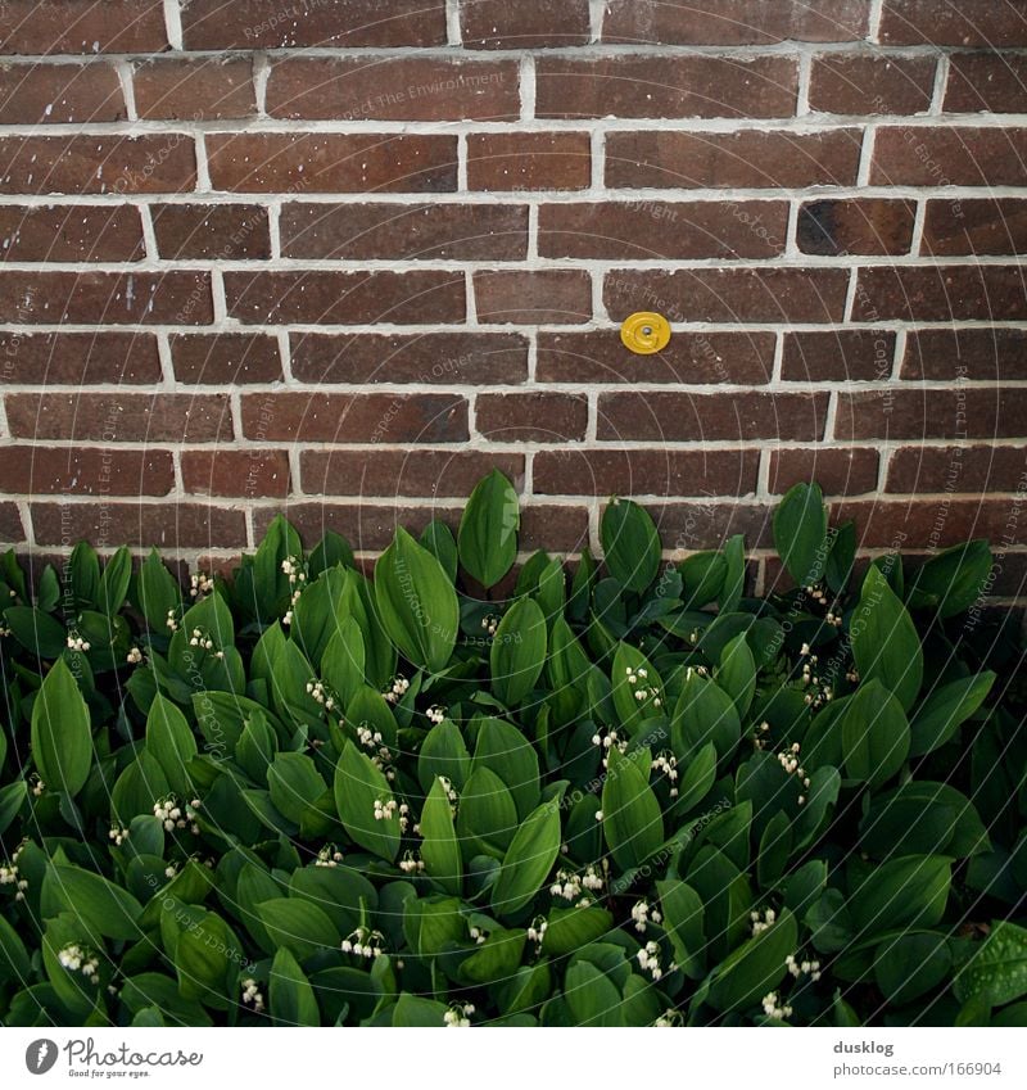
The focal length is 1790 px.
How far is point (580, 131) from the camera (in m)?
1.444
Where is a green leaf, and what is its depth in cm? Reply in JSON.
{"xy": [886, 640], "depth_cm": 142.9}
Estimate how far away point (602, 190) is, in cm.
146.4
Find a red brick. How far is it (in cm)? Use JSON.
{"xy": [666, 87], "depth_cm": 142.7}
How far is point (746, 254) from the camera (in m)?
1.484
